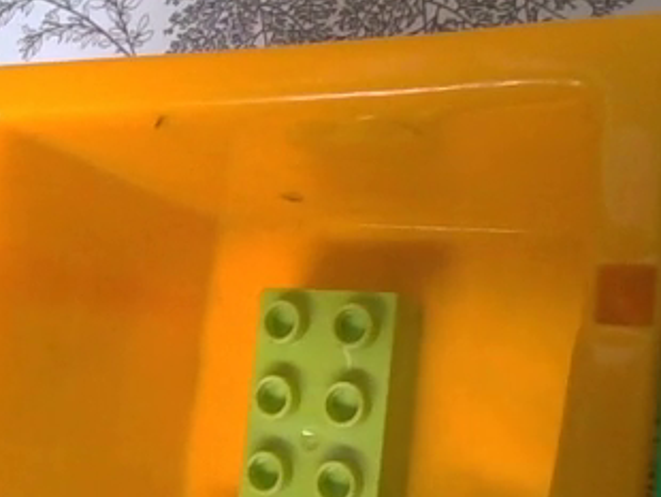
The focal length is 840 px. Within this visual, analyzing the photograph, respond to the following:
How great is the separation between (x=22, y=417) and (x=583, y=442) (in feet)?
0.340

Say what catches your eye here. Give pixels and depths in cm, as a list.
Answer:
- orange bin [286,69]: 12.5 cm

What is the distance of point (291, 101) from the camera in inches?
4.89

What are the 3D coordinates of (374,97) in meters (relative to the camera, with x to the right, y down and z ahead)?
(0.006, -0.021, 0.119)

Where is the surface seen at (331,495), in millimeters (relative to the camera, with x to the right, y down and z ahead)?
(0, 50, 166)

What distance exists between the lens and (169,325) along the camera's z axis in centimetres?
19.3

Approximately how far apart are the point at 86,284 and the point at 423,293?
73 mm

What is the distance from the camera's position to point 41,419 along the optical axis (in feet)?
0.512

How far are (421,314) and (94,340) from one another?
0.071 m

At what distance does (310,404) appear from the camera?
0.566ft

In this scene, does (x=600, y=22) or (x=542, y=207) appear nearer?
(x=600, y=22)

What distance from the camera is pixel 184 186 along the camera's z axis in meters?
0.171

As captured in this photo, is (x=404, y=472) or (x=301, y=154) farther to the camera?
(x=404, y=472)

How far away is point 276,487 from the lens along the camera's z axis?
168 mm

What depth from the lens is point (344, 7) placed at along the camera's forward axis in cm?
21.5

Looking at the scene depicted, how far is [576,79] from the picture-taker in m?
0.108

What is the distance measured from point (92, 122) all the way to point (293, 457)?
0.079 metres

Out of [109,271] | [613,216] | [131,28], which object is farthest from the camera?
[131,28]
